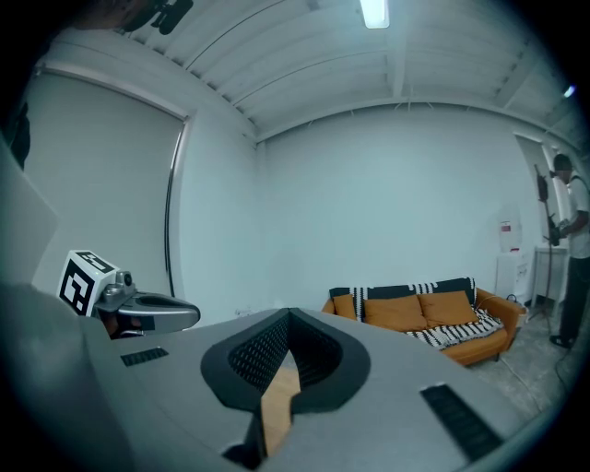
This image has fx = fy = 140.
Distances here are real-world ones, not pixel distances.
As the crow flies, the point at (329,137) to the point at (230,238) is 1.63 m.
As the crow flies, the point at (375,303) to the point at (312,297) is 0.67 m.
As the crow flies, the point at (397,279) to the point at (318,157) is 1.59 m.
